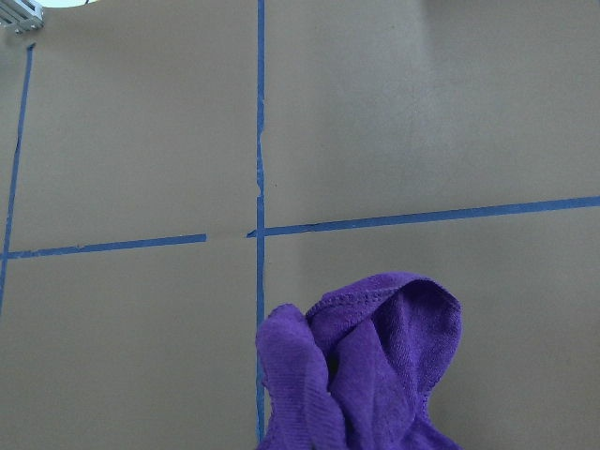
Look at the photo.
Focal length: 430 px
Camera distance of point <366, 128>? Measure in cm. 51.3 cm.
